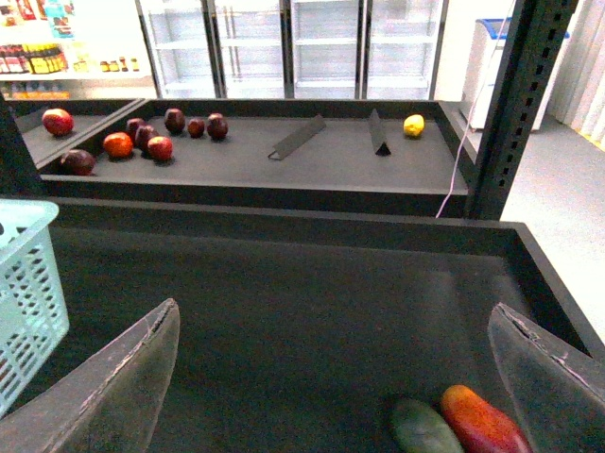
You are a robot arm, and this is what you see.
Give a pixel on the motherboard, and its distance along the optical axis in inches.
Motherboard not found.
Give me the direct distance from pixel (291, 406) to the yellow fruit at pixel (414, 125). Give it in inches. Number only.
41.7
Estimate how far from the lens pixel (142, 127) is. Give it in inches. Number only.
48.6
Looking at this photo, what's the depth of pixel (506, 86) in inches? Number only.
25.0
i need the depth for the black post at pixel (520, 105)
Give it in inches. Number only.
24.6
